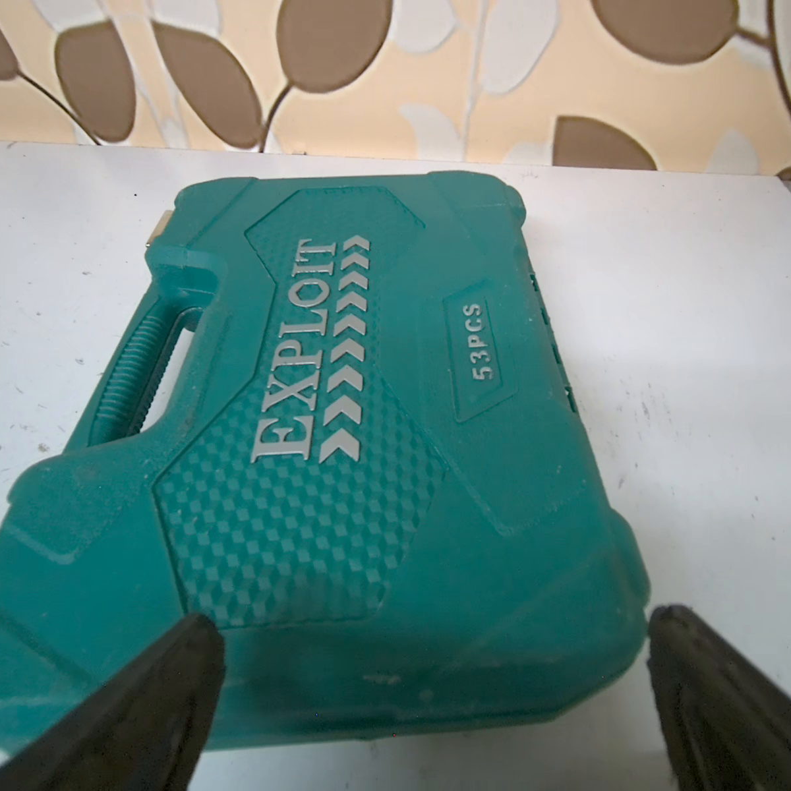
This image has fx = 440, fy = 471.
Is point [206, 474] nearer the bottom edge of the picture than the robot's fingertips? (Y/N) N.
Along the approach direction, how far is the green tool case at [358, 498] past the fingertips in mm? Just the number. 44
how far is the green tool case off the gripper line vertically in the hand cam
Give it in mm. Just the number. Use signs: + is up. +1
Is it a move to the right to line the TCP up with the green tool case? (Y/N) N.
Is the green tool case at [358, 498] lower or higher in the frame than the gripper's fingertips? Higher.
